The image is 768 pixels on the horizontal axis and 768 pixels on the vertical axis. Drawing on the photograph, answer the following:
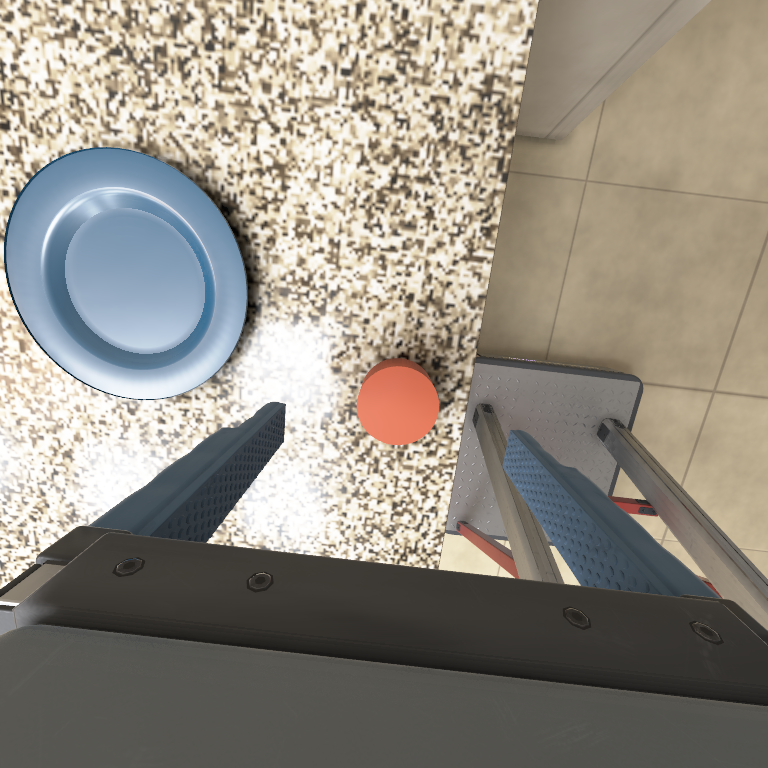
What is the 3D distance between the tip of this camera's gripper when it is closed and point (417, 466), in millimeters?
112

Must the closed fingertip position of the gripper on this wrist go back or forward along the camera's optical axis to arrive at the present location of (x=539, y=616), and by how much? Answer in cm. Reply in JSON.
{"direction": "back", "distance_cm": 14.2}

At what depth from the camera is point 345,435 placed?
0.30 m

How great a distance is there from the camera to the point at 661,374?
1221mm

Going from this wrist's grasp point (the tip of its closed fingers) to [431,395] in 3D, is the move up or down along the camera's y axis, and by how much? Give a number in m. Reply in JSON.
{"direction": "up", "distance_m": 0.022}

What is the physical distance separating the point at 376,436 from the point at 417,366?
6.2 cm

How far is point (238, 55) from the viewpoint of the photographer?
240 millimetres

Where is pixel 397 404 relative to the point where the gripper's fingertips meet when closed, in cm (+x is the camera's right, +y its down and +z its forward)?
(0.3, -1.5, 5.2)

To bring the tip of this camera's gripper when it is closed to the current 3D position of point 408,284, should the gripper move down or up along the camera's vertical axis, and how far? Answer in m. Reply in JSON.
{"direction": "up", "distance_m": 0.107}

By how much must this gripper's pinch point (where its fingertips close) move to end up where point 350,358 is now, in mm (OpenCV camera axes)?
(-34, -51, 81)

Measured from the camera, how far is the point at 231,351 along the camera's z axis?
0.897ft

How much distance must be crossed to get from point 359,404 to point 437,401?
0.186ft

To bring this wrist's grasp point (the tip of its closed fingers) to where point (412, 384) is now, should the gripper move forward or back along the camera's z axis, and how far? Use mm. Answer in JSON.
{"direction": "forward", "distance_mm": 48}

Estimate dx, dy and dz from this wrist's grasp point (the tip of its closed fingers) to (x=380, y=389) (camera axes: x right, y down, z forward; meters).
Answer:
(-0.009, -0.026, 0.049)

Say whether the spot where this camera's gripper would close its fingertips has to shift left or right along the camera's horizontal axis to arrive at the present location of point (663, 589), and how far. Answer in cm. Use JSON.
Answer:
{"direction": "right", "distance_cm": 6.5}

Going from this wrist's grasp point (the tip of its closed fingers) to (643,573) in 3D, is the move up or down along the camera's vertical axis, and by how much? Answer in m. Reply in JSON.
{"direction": "down", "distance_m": 0.021}

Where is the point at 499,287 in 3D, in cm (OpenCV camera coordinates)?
(38.0, -31.8, 116.4)

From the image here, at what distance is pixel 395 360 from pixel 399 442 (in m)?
0.06

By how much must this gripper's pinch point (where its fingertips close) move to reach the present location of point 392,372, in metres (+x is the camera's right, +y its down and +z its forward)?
(-0.001, -0.038, 0.046)

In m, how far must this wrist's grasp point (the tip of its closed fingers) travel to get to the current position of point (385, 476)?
0.12
